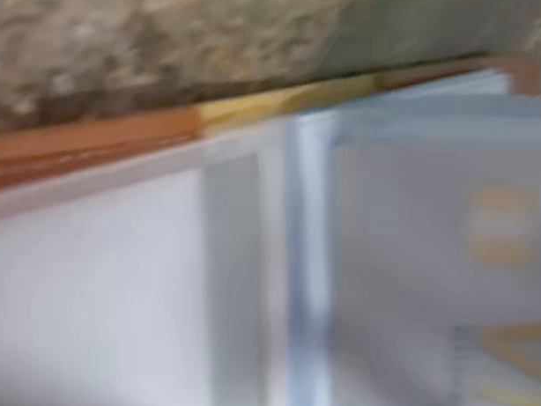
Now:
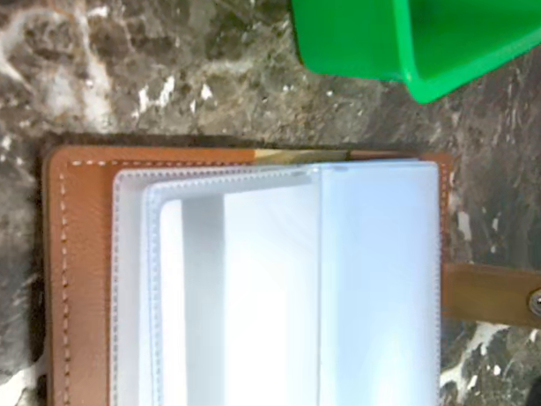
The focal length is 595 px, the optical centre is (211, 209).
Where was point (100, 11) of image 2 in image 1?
out of view
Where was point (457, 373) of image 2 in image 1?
hidden
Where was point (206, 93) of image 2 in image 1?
out of view
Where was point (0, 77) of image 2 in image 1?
out of view
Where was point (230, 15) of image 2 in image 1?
out of view
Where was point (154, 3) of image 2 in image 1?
out of view
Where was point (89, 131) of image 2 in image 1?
out of view
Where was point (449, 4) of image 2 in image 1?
out of view
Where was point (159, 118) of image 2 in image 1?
out of view
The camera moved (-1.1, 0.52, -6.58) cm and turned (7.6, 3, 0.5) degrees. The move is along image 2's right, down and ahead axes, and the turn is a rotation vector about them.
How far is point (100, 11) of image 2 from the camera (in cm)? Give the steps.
In image 1: out of view, so can't triangulate
Depth by eye ~ 13.3 cm
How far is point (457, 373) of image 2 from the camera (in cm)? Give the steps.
In image 1: hidden, so can't triangulate
Depth by eye ~ 25.5 cm
